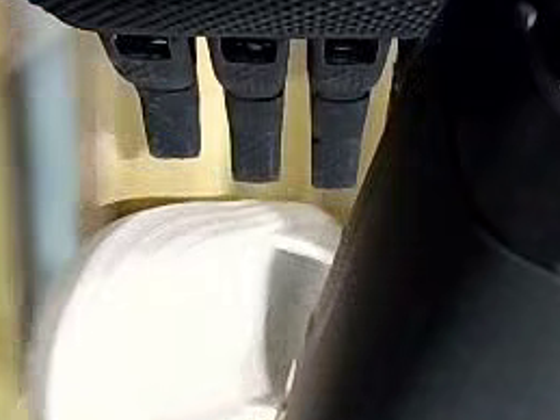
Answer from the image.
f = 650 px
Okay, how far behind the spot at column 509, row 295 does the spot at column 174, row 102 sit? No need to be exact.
The spot at column 174, row 102 sits 108 mm further back.
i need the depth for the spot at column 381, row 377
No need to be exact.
Close to 62 mm.
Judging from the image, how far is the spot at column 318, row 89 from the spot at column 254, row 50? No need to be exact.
The distance is about 28 mm.
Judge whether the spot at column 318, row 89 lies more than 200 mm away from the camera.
No.
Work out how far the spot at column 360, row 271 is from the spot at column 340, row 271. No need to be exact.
Close to 5 mm.
